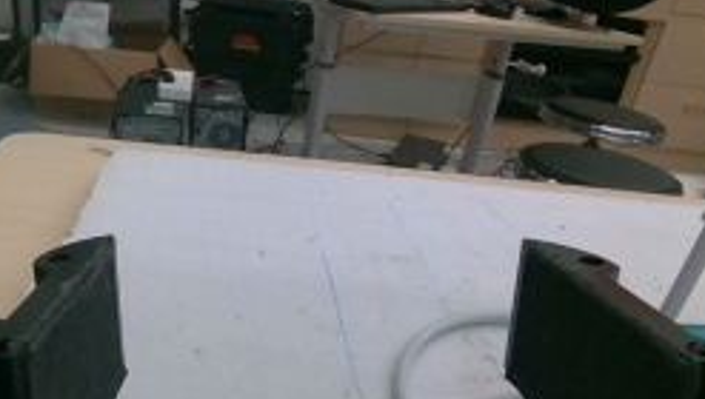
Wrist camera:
Measured from the camera, the spot at 606,21 sits behind the spot at 569,369 by 1746 mm.
Seen from the camera, the spot at 680,149 lies at a depth of 3087 mm.
Looking at the spot at 295,354 and the spot at 626,115, the one further back is the spot at 626,115.
In this image, the depth of the spot at 161,218 is roughly 338 mm.
Along the camera's viewing axis, the spot at 47,232 is 341 mm out.
The spot at 161,218 and the spot at 47,232 sit about 72 mm from each other.
